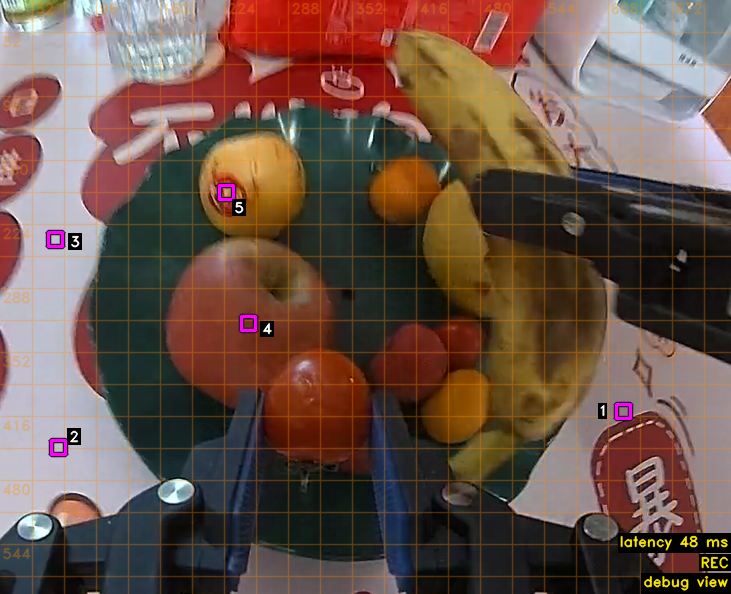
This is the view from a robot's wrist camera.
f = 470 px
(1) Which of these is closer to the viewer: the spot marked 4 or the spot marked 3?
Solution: spot marked 4
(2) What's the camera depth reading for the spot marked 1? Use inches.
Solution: 10
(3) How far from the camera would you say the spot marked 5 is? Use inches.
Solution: 8
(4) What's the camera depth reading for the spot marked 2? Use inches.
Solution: 7
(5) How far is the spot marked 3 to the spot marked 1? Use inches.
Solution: 14
